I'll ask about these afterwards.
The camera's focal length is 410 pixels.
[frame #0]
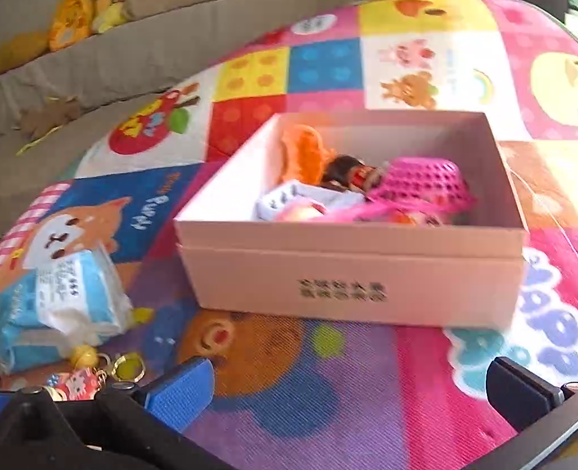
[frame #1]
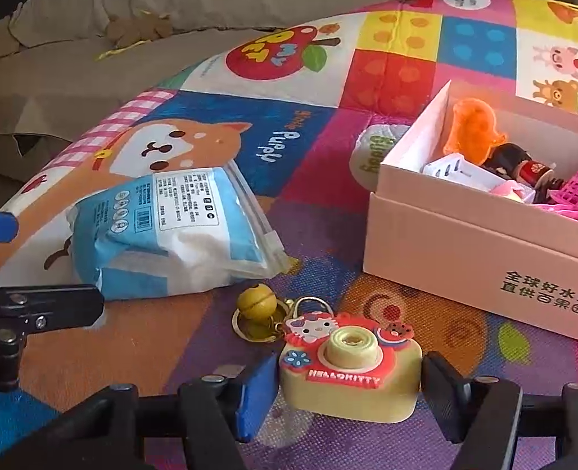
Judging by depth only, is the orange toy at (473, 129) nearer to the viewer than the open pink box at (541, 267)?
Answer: No.
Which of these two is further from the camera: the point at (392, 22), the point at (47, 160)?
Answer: The point at (47, 160).
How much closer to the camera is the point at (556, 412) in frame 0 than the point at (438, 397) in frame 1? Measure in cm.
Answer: 3.4 cm.
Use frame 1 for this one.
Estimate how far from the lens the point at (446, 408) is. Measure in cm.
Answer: Roughly 9.5 cm.
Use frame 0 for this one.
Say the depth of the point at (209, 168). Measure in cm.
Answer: Roughly 48.7 cm.
